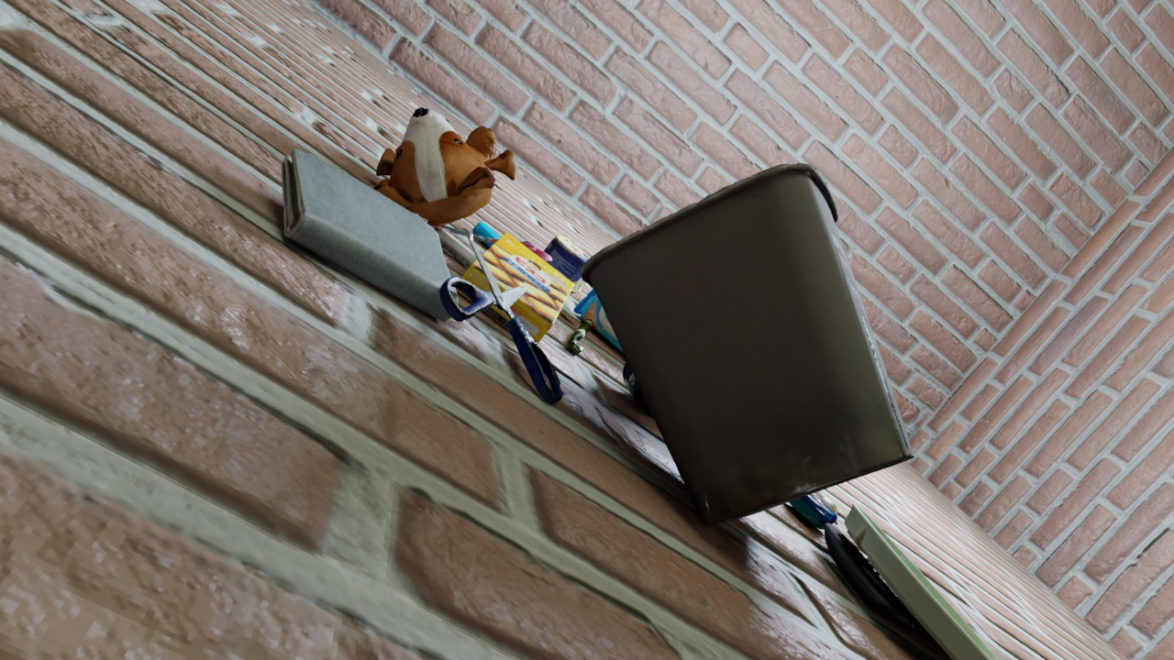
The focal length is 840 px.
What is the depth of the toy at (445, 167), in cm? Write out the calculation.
Edge pixels: (412, 114), (514, 179)
Real size parallel to the image plane ≈ 12.3 cm
Size in pixels = √((514 - 412)² + (179 - 114)²) = 121 px
Depth = focal length × real size / size in pixels = 840 × 12.3 / 121 = 85.4 cm
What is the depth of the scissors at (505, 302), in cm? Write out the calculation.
Edge pixels: (439, 227), (559, 401)
Real size parallel to the image plane ≈ 16.0 cm
Size in pixels = √((559 - 439)² + (401 - 227)²) = 211 px
Depth = focal length × real size / size in pixels = 840 × 16.0 / 211 = 63.7 cm
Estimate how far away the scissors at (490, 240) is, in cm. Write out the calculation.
Edge pixels: (434, 226), (550, 259)
Real size parallel to the image plane ≈ 12.6 cm
Size in pixels = √((550 - 434)² + (259 - 226)²) = 121 px
Depth = focal length × real size / size in pixels = 840 × 12.6 / 121 = 87.5 cm
